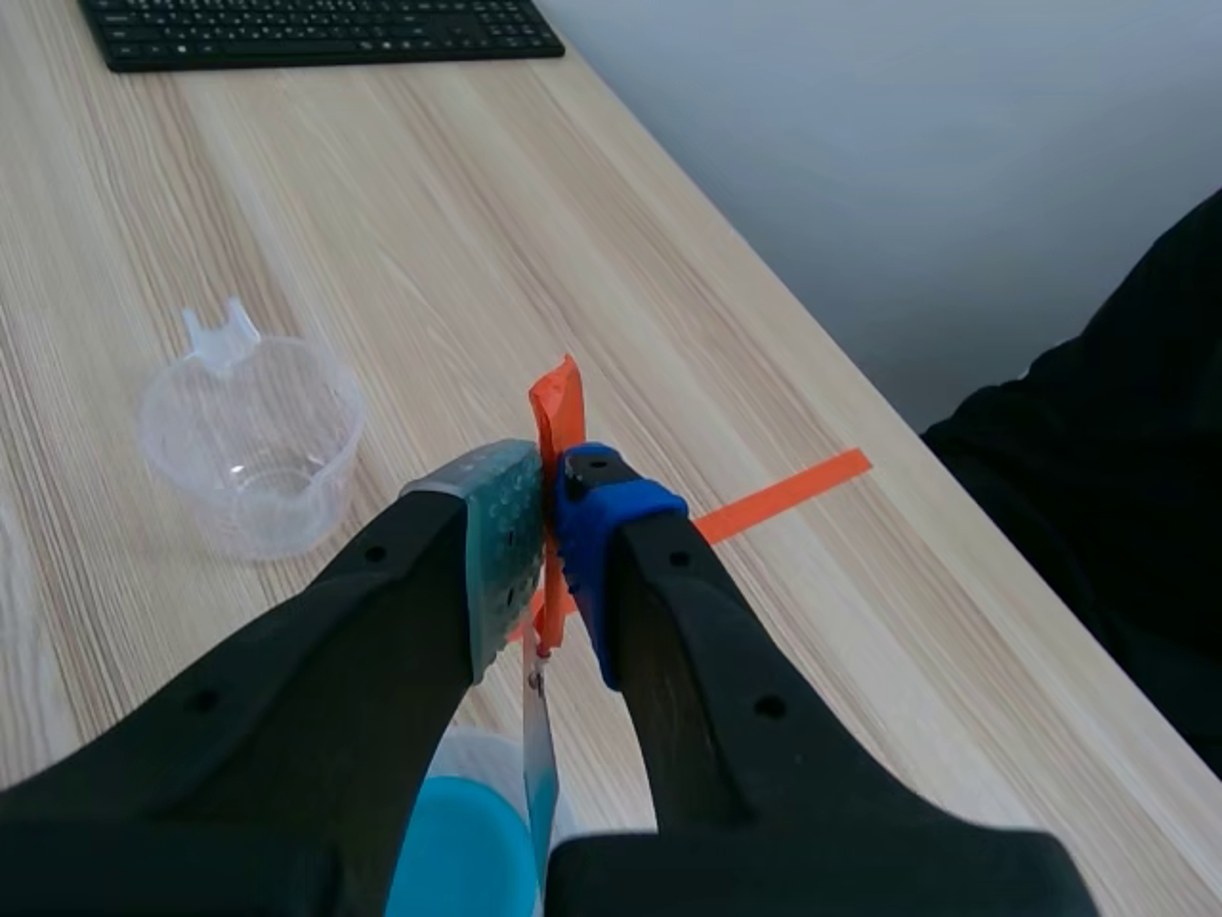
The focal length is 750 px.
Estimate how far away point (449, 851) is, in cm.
31.5
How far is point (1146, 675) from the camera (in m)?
0.69
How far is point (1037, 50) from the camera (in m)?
0.77
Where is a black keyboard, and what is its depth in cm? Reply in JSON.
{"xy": [142, 33], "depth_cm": 57.5}
